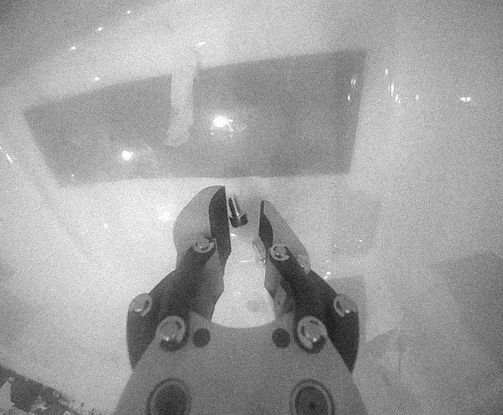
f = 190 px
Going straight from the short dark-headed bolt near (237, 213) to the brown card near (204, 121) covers 61 mm.
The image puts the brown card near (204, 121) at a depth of 113 mm.
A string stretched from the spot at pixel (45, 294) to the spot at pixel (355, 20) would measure 407 mm.
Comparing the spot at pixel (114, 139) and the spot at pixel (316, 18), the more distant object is the spot at pixel (114, 139).
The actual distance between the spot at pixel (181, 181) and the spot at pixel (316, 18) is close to 118 mm.
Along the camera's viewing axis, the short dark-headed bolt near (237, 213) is 127 mm out.
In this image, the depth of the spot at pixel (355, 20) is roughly 82 mm.
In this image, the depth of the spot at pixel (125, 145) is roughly 127 mm.
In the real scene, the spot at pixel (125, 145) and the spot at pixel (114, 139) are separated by 8 mm, point to point.
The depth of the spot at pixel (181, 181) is 134 mm.
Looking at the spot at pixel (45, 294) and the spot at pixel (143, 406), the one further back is the spot at pixel (45, 294).
